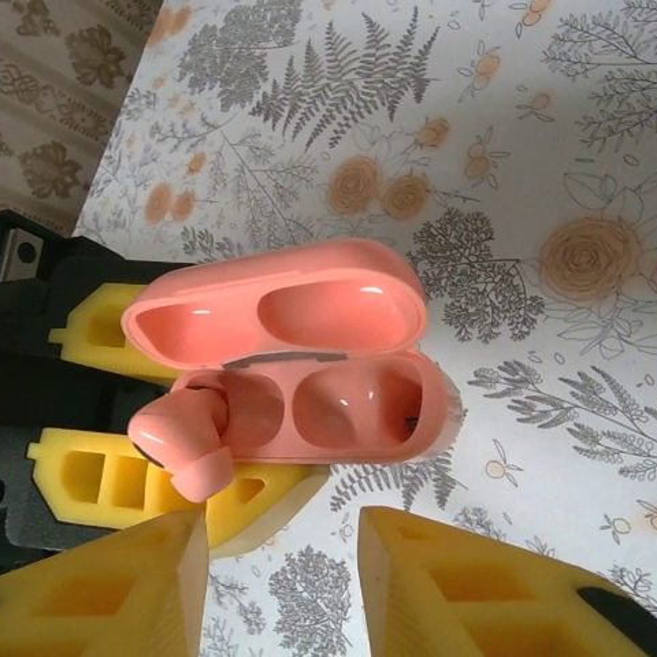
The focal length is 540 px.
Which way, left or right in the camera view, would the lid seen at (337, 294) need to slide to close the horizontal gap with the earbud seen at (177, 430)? Left
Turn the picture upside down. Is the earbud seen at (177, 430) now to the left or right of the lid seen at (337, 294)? Right
